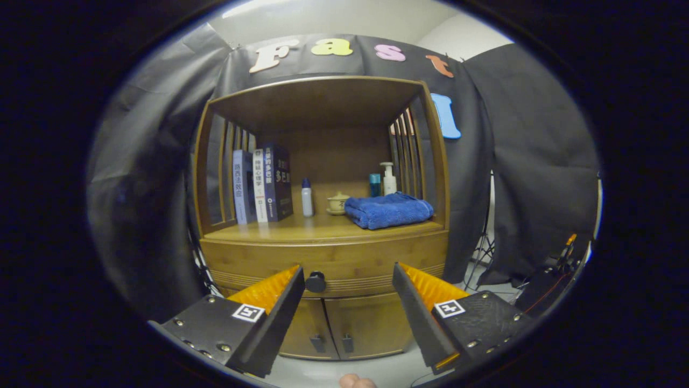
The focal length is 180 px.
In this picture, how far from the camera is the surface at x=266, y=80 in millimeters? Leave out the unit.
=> 576
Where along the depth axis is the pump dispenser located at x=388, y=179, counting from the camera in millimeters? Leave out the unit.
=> 577
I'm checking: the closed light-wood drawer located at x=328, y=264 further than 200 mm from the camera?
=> yes
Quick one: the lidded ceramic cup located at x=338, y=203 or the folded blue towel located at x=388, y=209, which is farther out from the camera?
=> lidded ceramic cup
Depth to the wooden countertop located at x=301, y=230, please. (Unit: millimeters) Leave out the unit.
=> 369
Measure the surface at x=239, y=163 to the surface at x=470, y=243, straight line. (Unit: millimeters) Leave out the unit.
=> 1224
